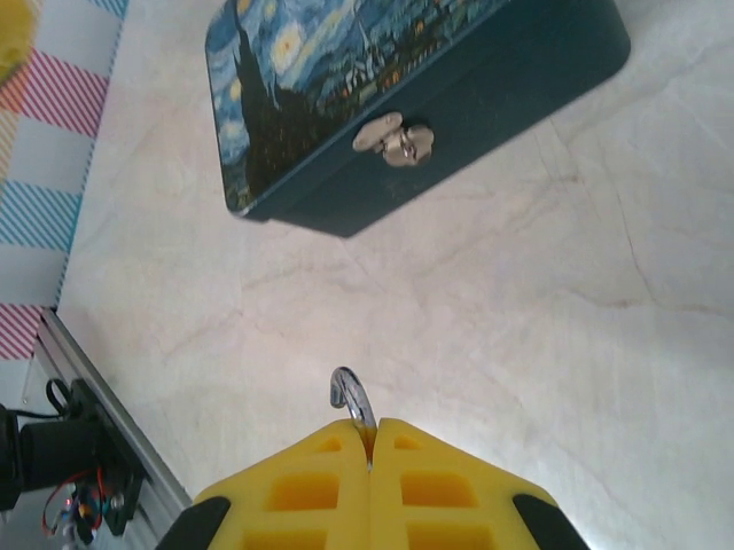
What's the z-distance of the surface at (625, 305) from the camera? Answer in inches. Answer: 6.6 inches
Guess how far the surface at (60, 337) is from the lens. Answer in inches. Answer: 23.5 inches
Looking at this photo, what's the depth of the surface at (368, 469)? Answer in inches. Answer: 2.8 inches
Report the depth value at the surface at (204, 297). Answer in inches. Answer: 14.4 inches
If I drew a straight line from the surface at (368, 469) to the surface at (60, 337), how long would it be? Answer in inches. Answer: 26.1 inches
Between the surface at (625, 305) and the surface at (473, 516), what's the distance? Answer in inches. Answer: 5.4 inches
